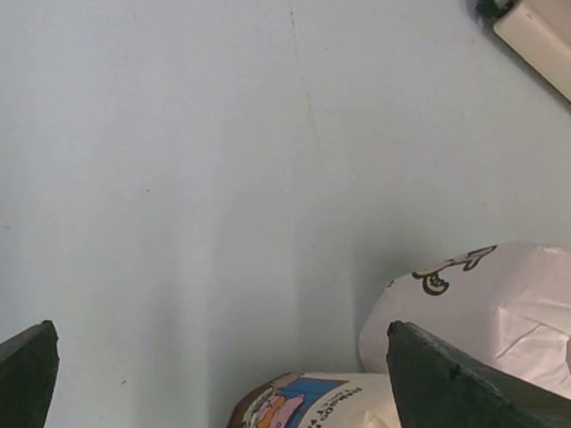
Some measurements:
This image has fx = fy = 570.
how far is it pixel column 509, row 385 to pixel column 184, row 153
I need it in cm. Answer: I get 25.3 centimeters.
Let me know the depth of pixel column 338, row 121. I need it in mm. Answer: Close to 383 millimeters.
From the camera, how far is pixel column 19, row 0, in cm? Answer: Its depth is about 30.5 centimeters.
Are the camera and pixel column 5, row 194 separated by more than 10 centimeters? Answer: Yes
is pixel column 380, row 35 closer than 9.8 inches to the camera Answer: No
